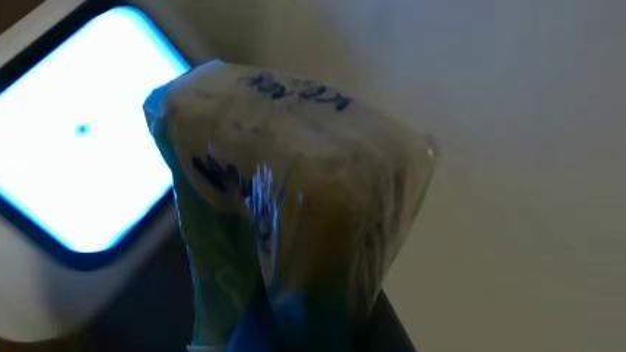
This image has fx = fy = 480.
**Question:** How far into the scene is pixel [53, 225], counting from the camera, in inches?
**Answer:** Roughly 6 inches from the viewpoint.

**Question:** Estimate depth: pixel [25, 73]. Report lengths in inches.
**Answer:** I'd say 6 inches.

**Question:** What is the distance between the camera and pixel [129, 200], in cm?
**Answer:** That's 17 centimetres.

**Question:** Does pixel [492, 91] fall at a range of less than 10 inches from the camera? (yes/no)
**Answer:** yes

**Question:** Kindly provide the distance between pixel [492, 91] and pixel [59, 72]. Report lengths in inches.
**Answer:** I get 7 inches.

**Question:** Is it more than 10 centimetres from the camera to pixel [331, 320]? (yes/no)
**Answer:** no

